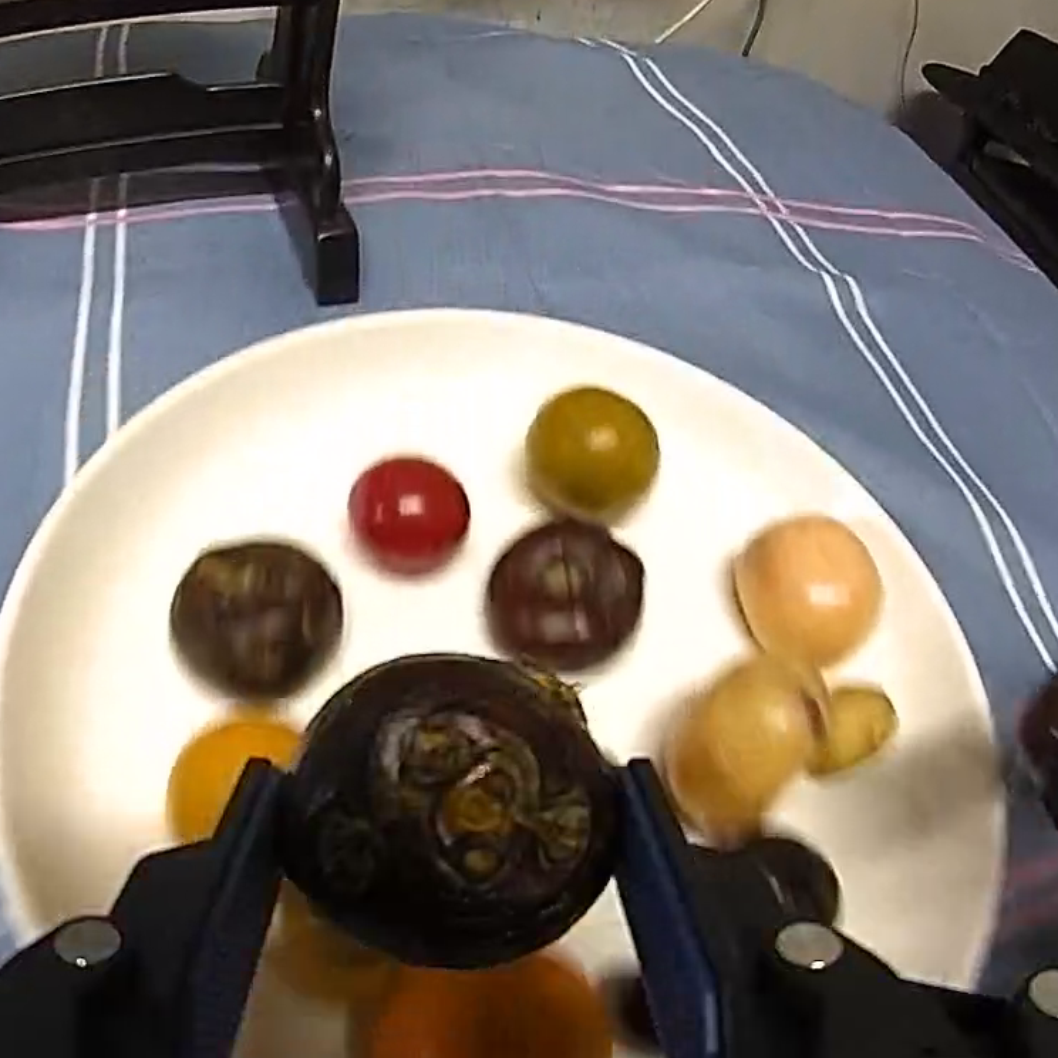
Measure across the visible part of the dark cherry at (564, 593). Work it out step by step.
Actual size ≈ 4.1 cm
Edges: (492, 568), (638, 620)
Size in the image = √((638 - 492)² + (620 - 568)²) = 155 px
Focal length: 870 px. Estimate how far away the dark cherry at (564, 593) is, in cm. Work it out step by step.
Distance from the camera = focal length × actual size / size in the image = 870 × 4.1 / 155 = 23.0 cm
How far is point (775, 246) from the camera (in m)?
0.367
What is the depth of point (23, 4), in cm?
24.3
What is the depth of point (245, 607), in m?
0.201
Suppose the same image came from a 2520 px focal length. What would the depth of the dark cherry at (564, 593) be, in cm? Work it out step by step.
Distance from the camera = focal length × actual size / size in the image = 2520 × 4.1 / 155 = 66.7 cm
